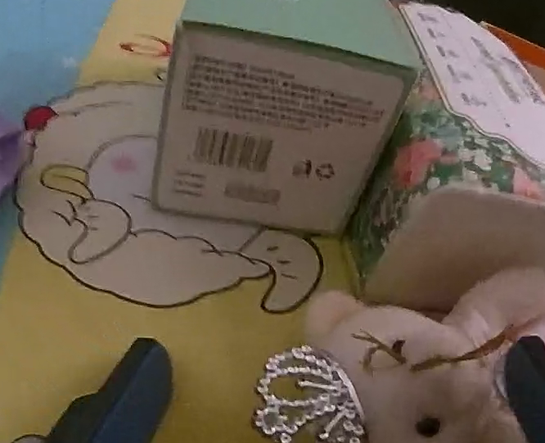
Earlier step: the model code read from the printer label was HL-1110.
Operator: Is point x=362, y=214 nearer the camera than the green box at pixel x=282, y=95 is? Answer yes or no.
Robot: no
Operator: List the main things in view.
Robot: two boxes, plush toy, silver crown, cartoon-printed mat
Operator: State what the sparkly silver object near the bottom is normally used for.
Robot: It is normally worn on the head as a decoration.
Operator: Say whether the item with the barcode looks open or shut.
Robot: It looks shut.
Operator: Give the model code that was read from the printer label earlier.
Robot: The model code was HL-1110.
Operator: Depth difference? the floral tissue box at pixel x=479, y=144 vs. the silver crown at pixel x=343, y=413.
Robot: around 1.3 inches
